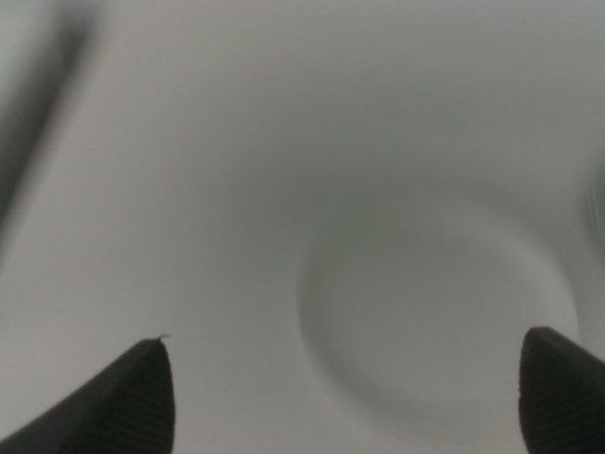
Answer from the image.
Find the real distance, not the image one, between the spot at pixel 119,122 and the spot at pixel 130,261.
0.143 metres
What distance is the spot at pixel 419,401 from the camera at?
0.355 metres
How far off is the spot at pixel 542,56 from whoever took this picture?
0.569 metres
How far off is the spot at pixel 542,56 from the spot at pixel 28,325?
0.518 metres
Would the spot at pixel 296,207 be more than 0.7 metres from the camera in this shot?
no
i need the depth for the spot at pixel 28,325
0.381 metres
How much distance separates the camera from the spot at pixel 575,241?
0.430 metres
